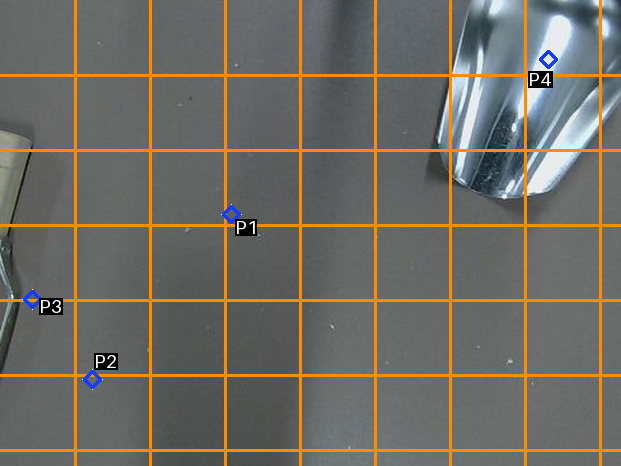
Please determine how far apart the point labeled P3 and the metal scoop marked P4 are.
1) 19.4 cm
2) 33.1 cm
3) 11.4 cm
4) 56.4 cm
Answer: 2)
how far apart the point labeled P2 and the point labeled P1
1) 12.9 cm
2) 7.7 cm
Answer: 1)
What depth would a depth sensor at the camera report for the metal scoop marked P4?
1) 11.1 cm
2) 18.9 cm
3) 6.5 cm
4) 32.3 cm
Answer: 4)
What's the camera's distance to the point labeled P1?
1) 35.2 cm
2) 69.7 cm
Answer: 1)
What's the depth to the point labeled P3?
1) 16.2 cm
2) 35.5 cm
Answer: 2)
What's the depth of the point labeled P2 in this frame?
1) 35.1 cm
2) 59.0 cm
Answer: 1)
